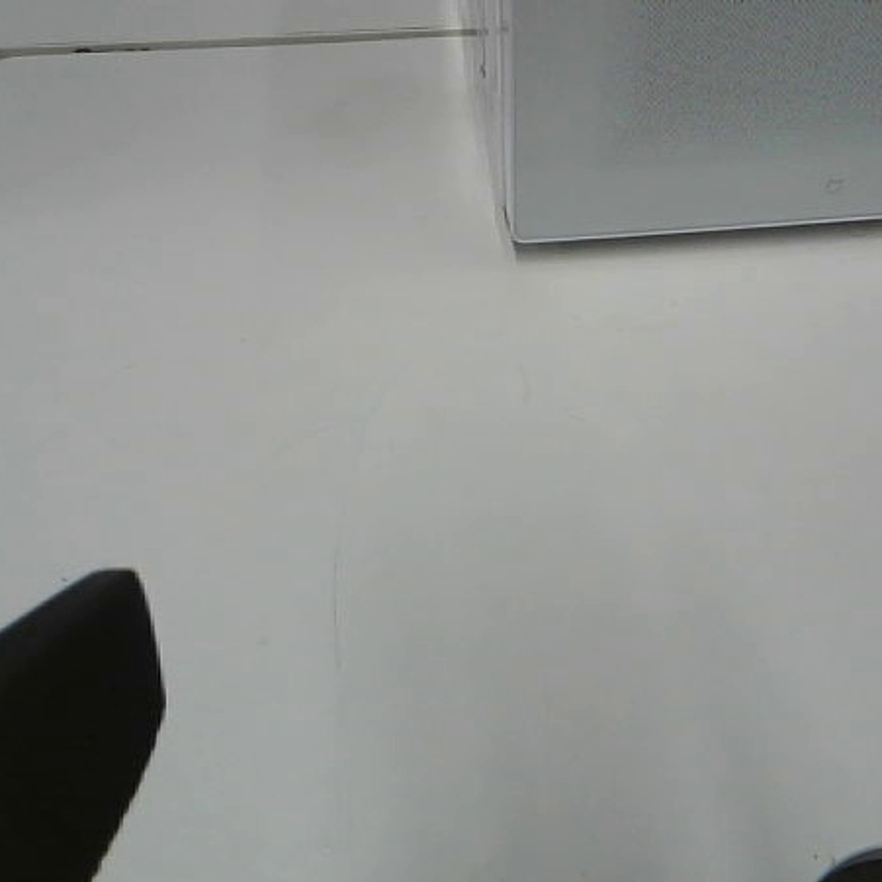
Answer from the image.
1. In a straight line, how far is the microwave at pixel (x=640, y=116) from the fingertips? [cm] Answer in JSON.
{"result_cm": 41.0}
